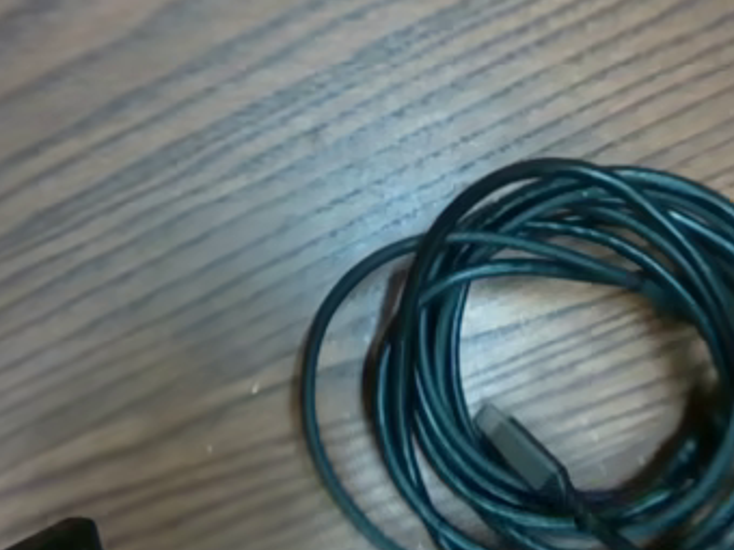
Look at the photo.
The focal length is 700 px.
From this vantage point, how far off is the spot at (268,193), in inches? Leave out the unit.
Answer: 8.1
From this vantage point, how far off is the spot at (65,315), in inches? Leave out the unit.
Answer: 7.8
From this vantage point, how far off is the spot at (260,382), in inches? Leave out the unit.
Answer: 7.8
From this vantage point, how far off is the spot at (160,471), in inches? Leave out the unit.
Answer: 7.7
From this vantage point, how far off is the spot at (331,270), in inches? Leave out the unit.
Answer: 8.1
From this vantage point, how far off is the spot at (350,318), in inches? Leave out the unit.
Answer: 8.0
